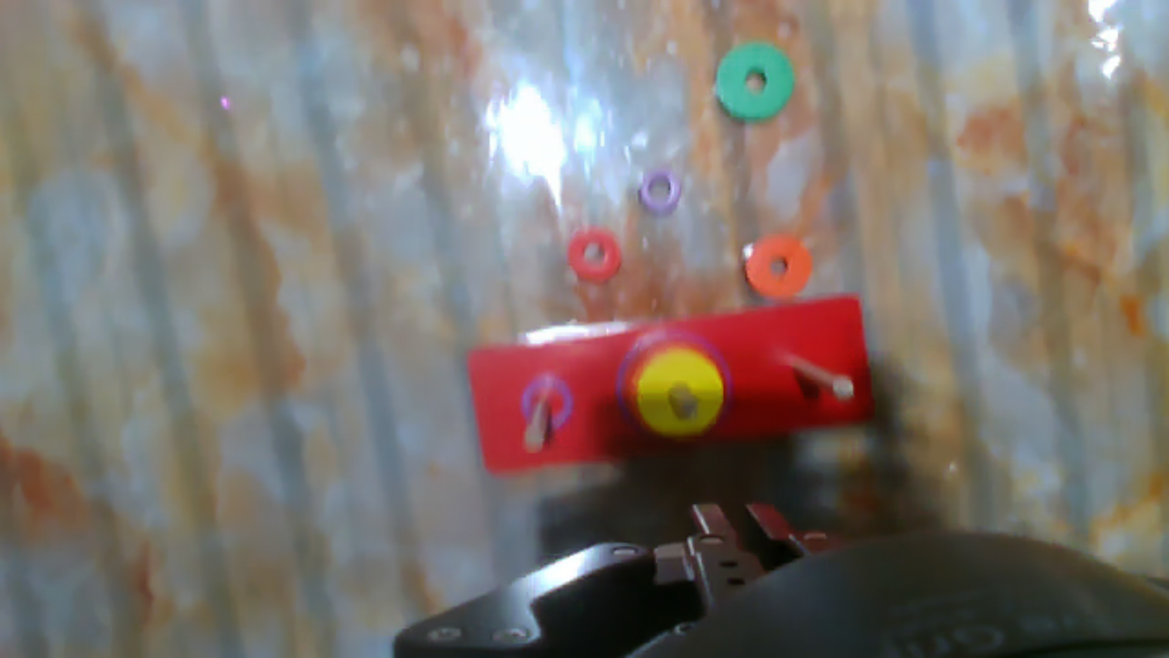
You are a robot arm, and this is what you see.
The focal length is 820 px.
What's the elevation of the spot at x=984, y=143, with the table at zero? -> It's 0.000 m up.
